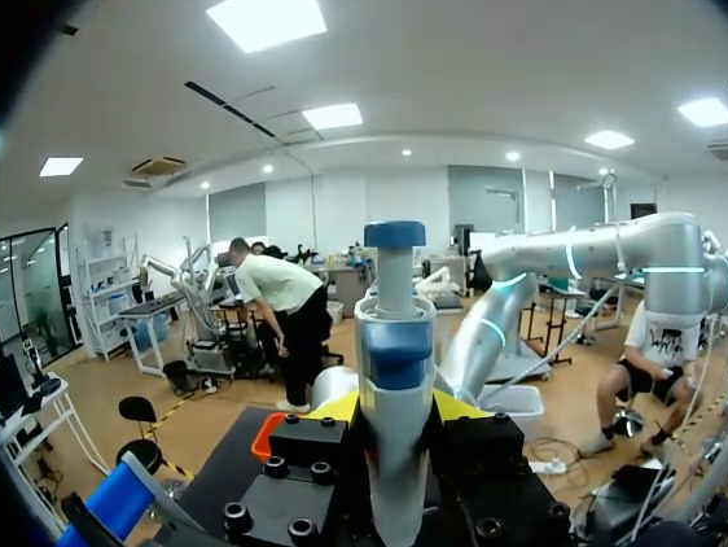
**Order point (450, 174) and point (196, 364) by distance to the camera: which is closest? Answer in a sentence.**
Pretty sure it's point (196, 364).

**What's the distance to point (450, 239) from the camera position? Round it. Answer in a sentence.**
It's about 520 cm away.

**430 cm: is point (336, 73) farther than that from the camera? Write 1 for yes and 0 for no.**
0

**Any idea how far point (450, 174) is from point (582, 384)? Round it. Tell me briefly.**
Straight line: 446 cm.

**Point (503, 222) nearer to the lens than point (582, 384)? Write 1 for yes and 0 for no.**
0

**how far away is point (476, 274) from the camera in this shot
Round it. Tell me briefly.**
381 cm.

